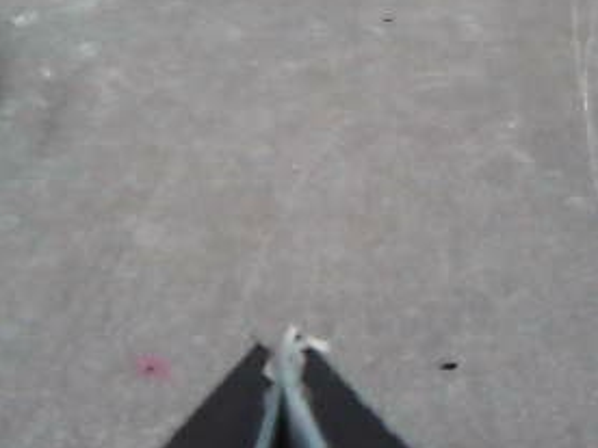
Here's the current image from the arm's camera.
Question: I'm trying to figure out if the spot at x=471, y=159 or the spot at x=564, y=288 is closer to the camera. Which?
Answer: the spot at x=564, y=288

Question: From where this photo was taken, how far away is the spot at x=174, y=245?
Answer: approximately 34.1 cm

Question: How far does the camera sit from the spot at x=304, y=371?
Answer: approximately 12.3 cm

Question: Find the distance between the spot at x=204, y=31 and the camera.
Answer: approximately 47.7 cm

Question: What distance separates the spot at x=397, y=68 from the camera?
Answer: approximately 44.4 cm

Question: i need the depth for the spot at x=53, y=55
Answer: approximately 45.9 cm

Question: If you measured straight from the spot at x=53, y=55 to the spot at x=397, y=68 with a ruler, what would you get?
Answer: approximately 16.3 cm

